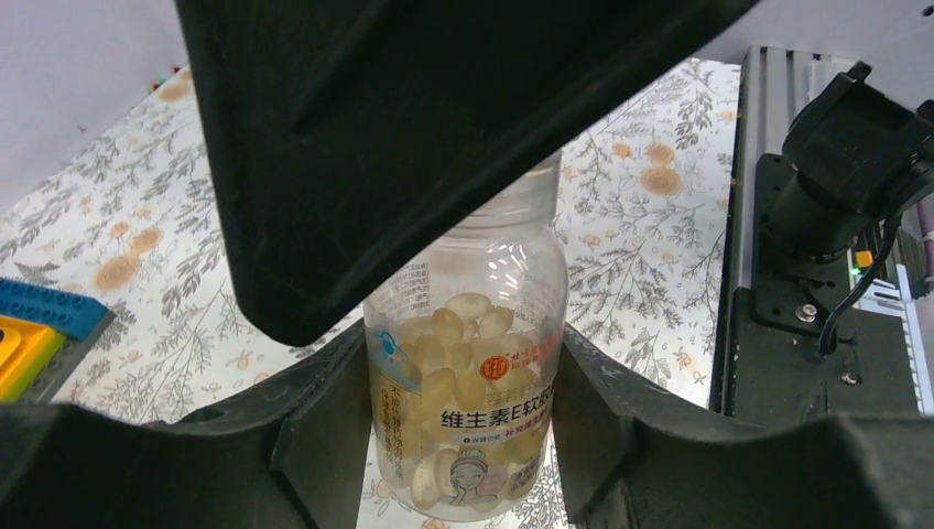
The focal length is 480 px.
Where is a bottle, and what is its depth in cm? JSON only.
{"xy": [465, 313], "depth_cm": 9.5}
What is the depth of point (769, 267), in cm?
39.2
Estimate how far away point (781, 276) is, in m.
0.386
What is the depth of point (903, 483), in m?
0.031
